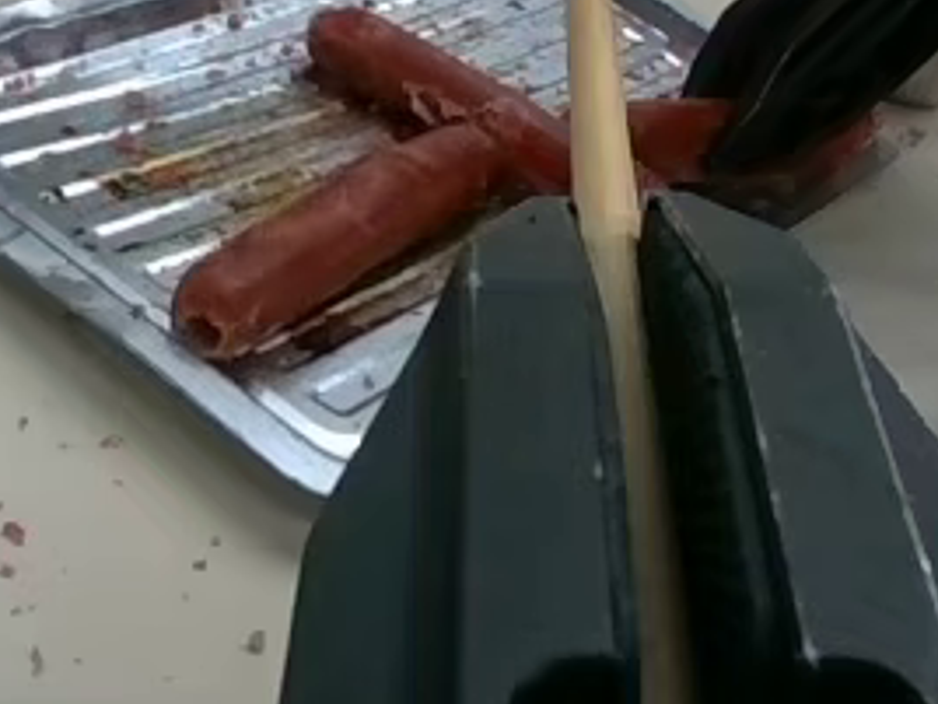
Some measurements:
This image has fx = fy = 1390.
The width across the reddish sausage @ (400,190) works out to 1.8 centimetres.
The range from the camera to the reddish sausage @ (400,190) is 25.8 centimetres.
